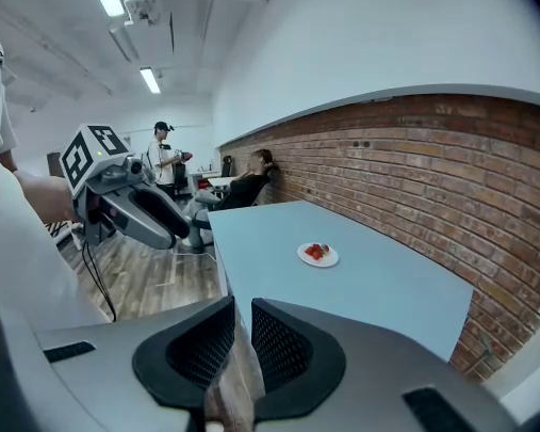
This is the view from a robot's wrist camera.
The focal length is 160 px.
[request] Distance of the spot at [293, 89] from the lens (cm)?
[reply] Approximately 99.9 cm.
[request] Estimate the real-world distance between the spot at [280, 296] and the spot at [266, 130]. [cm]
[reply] Roughly 173.3 cm in a straight line.
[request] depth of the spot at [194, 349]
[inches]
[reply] It's about 2.4 in away.
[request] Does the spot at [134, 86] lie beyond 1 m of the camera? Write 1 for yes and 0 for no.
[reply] 1
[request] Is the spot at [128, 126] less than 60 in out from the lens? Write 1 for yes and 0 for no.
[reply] 0
